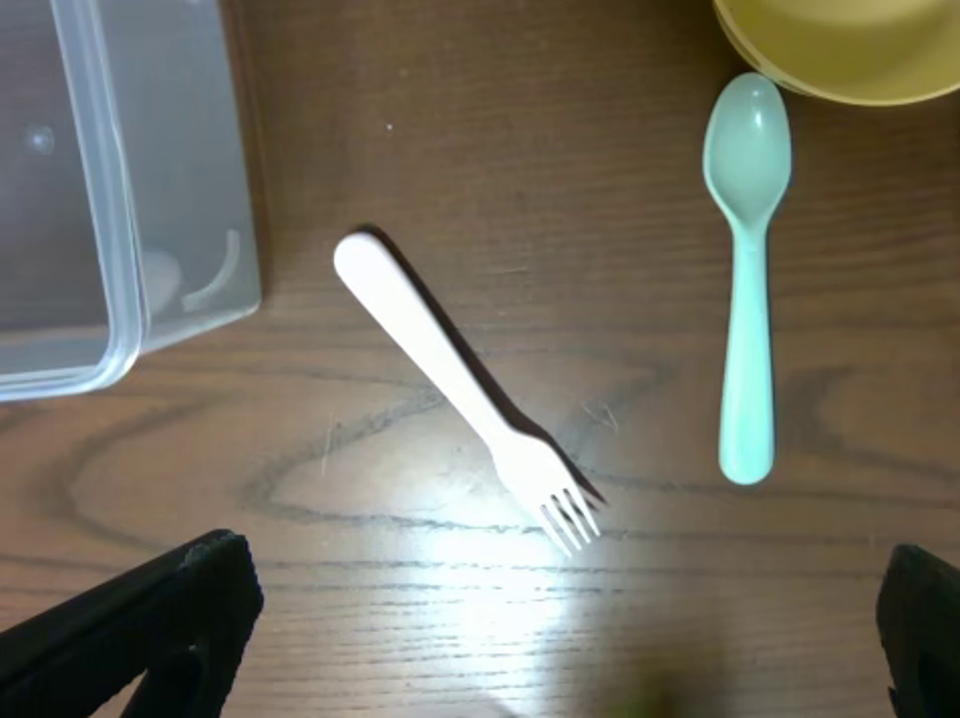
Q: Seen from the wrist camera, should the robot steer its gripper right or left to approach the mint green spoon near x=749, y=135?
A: right
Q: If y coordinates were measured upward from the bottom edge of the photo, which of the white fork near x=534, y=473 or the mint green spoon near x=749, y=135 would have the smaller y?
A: the white fork
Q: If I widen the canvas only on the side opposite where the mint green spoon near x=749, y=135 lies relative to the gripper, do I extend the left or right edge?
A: left
